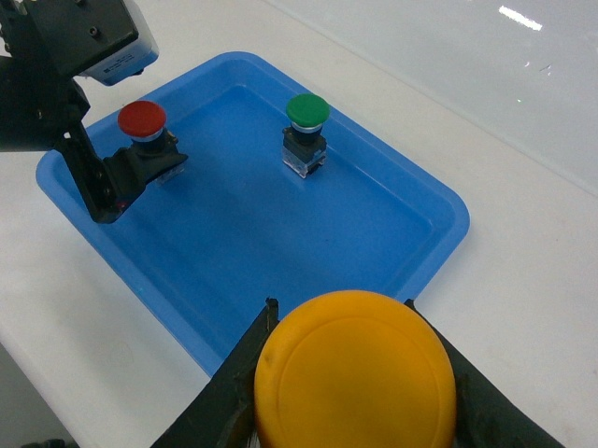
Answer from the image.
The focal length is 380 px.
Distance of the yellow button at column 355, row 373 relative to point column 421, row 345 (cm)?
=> 1.4 cm.
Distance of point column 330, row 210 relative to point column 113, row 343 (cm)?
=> 21.5 cm.
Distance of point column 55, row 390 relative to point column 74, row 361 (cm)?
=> 2.1 cm.
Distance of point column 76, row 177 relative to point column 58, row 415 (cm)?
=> 16.8 cm.
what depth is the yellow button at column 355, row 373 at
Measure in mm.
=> 69 mm.
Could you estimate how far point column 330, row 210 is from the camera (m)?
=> 0.360 m.
